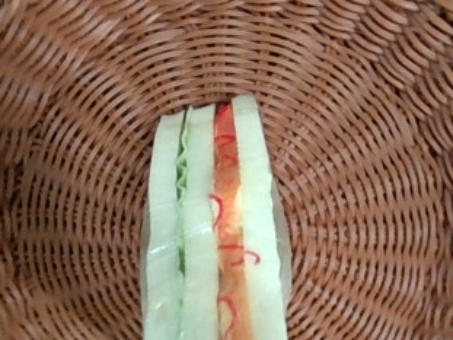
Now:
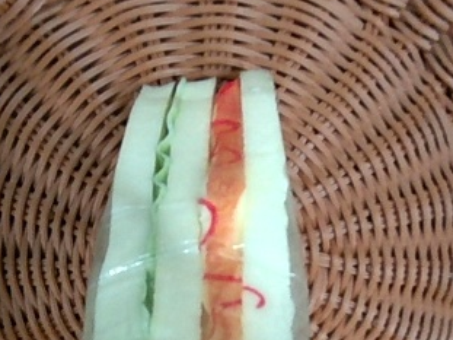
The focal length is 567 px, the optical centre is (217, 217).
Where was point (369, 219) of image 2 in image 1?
[343, 196]
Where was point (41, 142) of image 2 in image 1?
[90, 165]
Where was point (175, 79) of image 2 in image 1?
[184, 107]
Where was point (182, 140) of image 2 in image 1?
[194, 154]
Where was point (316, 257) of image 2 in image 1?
[305, 229]
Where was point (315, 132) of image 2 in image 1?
[294, 135]
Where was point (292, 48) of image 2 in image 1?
[270, 74]
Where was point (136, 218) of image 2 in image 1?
[167, 212]
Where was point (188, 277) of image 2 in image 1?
[207, 249]
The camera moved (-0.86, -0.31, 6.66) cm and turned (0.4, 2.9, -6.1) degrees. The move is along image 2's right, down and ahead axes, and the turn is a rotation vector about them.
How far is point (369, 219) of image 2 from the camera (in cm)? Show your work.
Match in image 1: (343, 196)
Lens distortion: small
Without the rotation = (343, 196) rotated by (-0.4, -2.9, 6.1) degrees = (315, 212)
Parallax in x = 315 - 369 = -54 px
Pixels from centre = 315 - 217 = 98 px
Depth = (focal length · move right - pixels from centre · move ahead) / parallax = (567 · (-0.86) - 98 · 6.66) / (-54) = (-487.62 - 652.68) / (-54) = -1140.3 / (-54) = 21.1 cm
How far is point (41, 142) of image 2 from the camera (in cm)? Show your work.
Match in image 1: (90, 165)
Lens distortion: small
Without the rotation = (90, 165) rotated by (-0.4, -2.9, 6.1) degrees = (66, 153)
Parallax in x = 66 - 41 = 25 px
Pixels from centre = 66 - 217 = -151 px
Depth = (focal length · move right - pixels from centre · move ahead) / parallax = (567 · (-0.86) - (-151) · 6.66) / 25 = (-487.62 - (-1005.66)) / 25 = 518.04 / 25 = 20.7 cm
